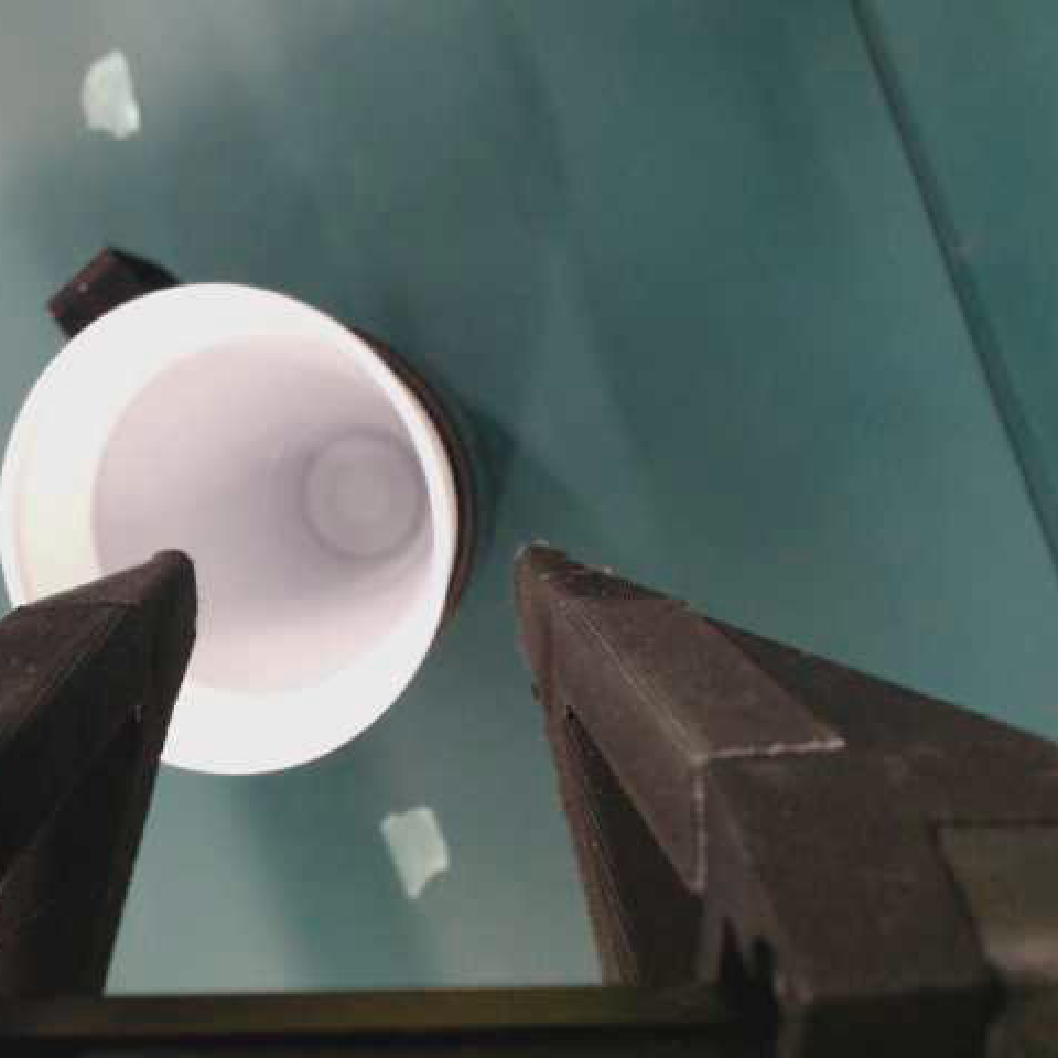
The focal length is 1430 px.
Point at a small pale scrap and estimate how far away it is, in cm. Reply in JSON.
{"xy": [413, 832], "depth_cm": 32.6}
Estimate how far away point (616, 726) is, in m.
0.120
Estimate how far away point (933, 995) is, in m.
0.079
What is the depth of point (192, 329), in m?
0.246
